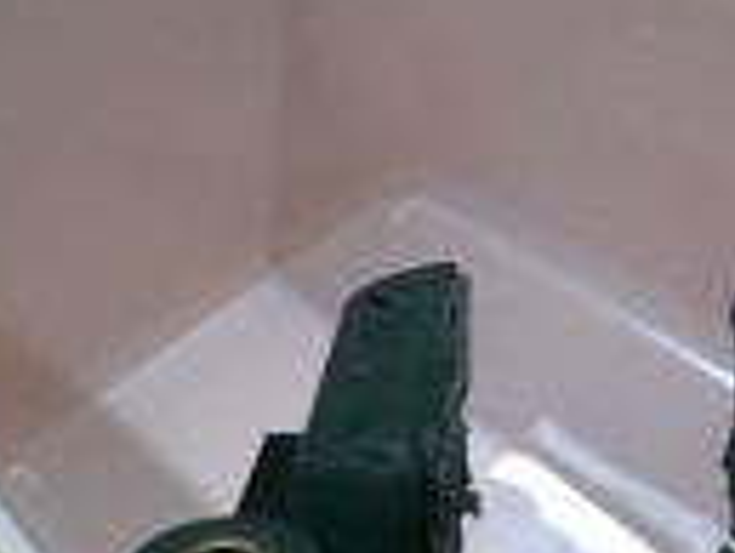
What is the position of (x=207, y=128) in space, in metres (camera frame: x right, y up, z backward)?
(-0.038, 0.036, -0.306)

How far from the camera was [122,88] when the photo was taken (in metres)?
0.287

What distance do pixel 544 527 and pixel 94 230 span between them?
12.6 centimetres

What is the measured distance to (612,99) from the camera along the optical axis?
10.42 inches

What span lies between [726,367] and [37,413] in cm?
16.5

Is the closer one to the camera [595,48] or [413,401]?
[413,401]

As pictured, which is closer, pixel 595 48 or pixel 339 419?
pixel 339 419

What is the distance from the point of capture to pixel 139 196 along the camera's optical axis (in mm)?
303

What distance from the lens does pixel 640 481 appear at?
0.861 ft

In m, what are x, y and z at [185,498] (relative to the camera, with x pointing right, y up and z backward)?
(-0.041, -0.051, -0.290)

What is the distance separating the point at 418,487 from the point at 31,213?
0.227 metres

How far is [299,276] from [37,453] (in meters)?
0.081

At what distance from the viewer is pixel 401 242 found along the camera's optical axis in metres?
0.338

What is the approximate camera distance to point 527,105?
291 millimetres

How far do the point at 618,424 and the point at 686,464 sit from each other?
0.019m

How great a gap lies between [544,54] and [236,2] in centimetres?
7.4

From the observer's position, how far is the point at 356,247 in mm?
342

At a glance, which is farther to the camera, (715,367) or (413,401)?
(715,367)

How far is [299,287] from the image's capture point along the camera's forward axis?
33.5cm

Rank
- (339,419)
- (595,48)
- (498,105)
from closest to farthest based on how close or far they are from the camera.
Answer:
1. (339,419)
2. (595,48)
3. (498,105)

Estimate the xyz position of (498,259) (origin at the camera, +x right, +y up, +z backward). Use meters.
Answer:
(0.035, 0.004, -0.324)

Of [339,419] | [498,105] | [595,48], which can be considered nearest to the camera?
[339,419]

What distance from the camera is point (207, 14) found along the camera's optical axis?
0.961 ft
